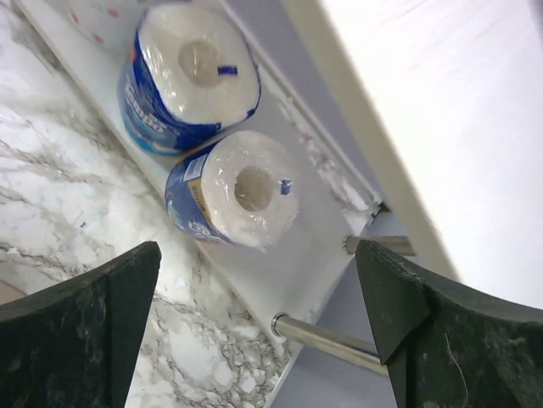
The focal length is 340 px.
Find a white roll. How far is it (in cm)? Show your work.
Pixel: (232, 189)
Endpoints: (226, 242), (240, 132)
Span in the image = √((240 - 226)² + (242 - 132)²) = 111 px
Real span ≈ 9.7 cm
Distance from the camera = focal length × real span / span in the image = 340 × 9.7 / 111 = 29.7 cm
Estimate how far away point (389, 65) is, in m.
0.14
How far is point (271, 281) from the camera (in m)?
0.42
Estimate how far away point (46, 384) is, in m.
0.07
